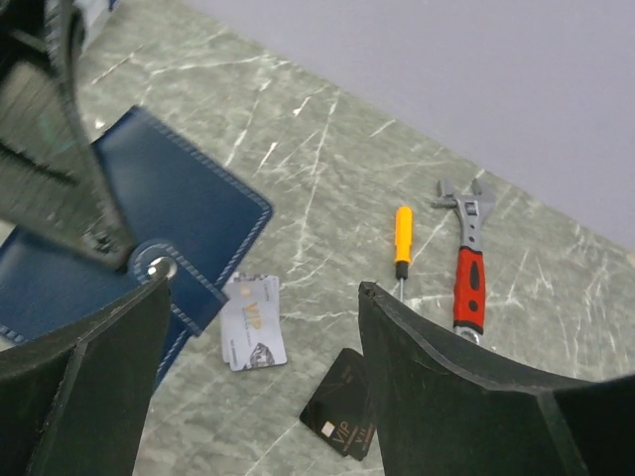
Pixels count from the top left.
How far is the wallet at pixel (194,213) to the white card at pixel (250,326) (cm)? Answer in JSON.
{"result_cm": 25.0}
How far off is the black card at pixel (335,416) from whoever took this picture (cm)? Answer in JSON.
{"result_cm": 39.4}
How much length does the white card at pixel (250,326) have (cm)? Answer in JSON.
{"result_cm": 9.2}
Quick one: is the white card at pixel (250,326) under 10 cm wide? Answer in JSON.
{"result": true}
